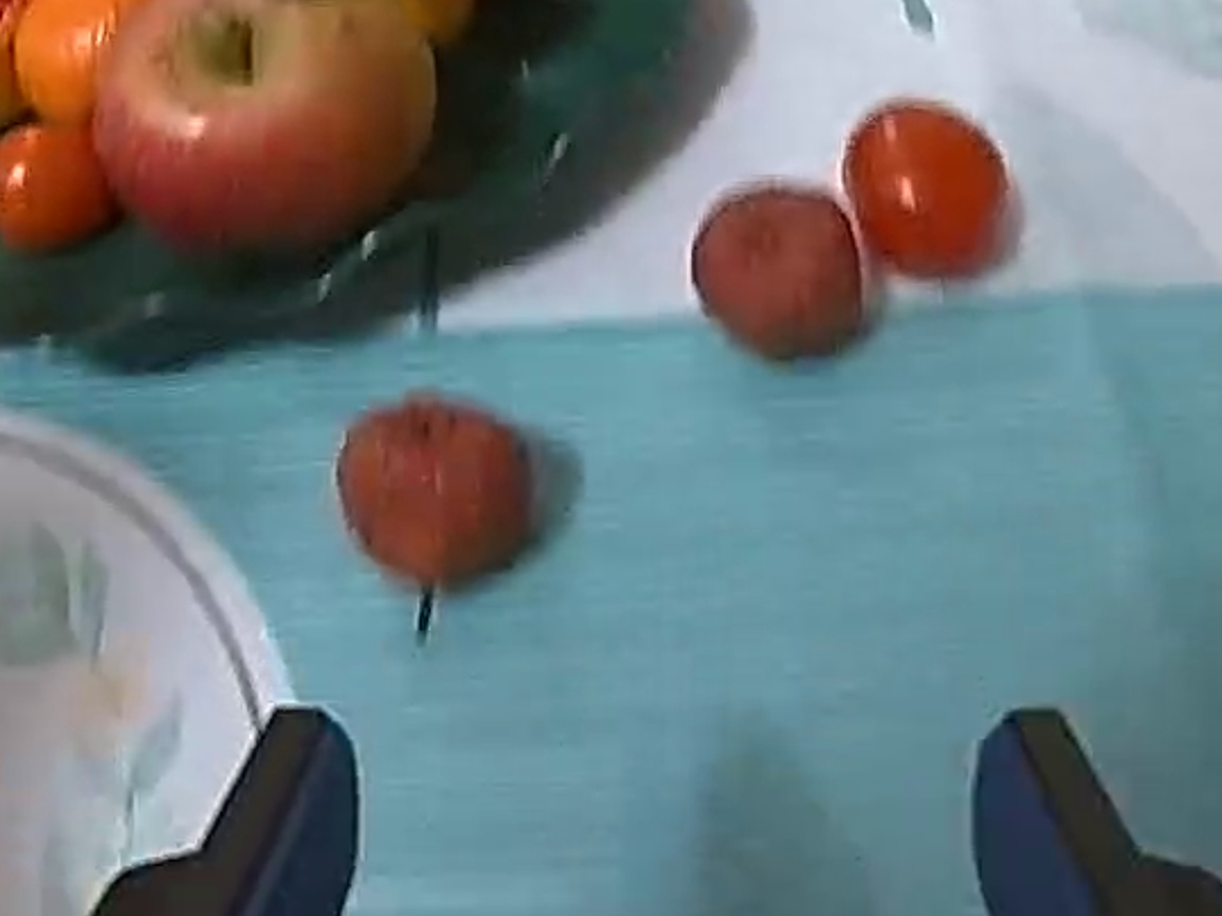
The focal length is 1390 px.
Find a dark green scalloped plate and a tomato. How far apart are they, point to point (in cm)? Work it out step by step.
Dark green scalloped plate: pixel (563, 48), depth ≈ 31.3 cm
Tomato: pixel (928, 182), depth ≈ 25.3 cm
Difference in the image plane ≈ 8.2 cm
Depth difference = 31.3 − 25.3 = 6.0 cm
Total distance = √(difference in the image plane² + depth difference²) = √(8.2² + 6.0²) = 10.2 cm
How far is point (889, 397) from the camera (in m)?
0.25
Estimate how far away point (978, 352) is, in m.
0.26
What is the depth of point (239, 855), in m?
0.09
